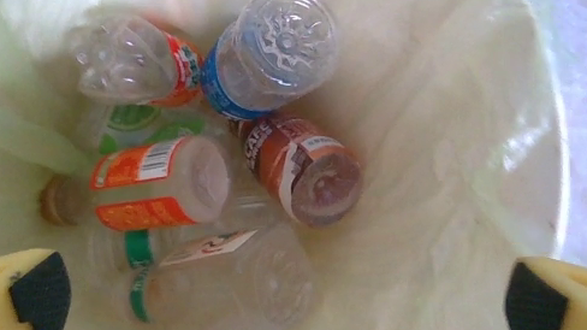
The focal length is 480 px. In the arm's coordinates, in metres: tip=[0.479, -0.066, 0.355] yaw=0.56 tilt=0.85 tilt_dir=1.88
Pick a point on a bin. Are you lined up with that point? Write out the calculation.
Bin: pixel (472, 87)
Spot straight below the gripper: (192, 279)
Error right in the picture ≈ 0.106 m
Error up in the picture ≈ 0.081 m
Picture right, in the arm's axes = (cos(yaw), sin(yaw)) = (cos(0.56), sin(0.56)) = (0.847, 0.531)
Picture up, in the arm's axes = (-sin(yaw), cos(yaw)) = (-0.531, 0.847)
Move = error right × picture right + error up × picture up = 0.106 × (0.847, 0.531) + 0.081 × (-0.531, 0.847) = (0.047, 0.125) m
New position = tip + move = (0.479, -0.066) + (0.047, 0.125) = (0.526, 0.059) m
Length of the move = √(0.047² + 0.125²) = 0.134 m
Lined up (within 0.02 m)? 0.134 ≥ 0.02, so no
